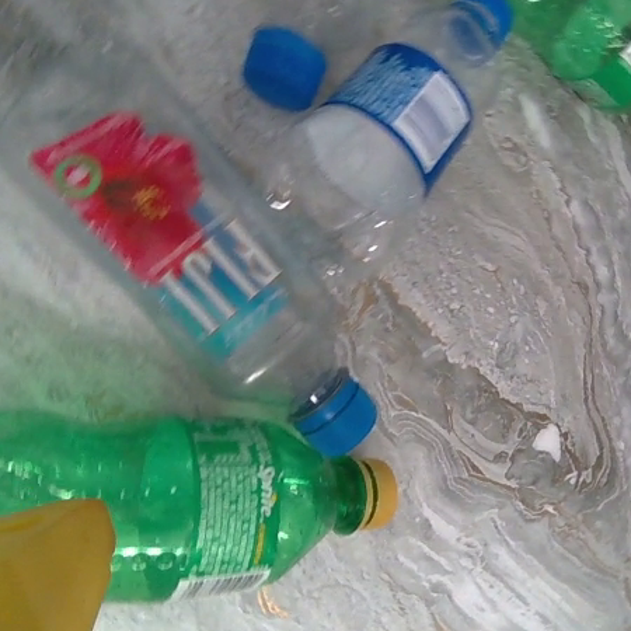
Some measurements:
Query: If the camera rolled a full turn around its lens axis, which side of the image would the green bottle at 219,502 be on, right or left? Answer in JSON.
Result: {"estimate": "left"}
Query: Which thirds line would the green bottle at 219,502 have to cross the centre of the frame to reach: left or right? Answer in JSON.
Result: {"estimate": "right"}
